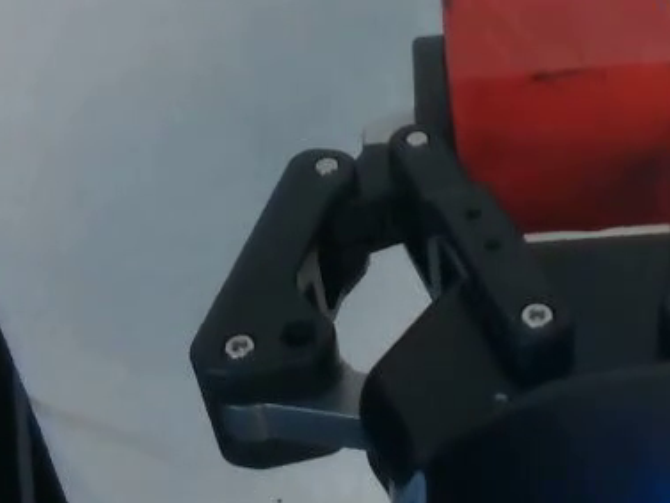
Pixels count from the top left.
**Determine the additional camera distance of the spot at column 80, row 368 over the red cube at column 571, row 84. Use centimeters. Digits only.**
36.0

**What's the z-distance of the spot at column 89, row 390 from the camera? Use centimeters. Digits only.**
55.5

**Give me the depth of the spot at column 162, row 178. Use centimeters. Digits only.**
45.3

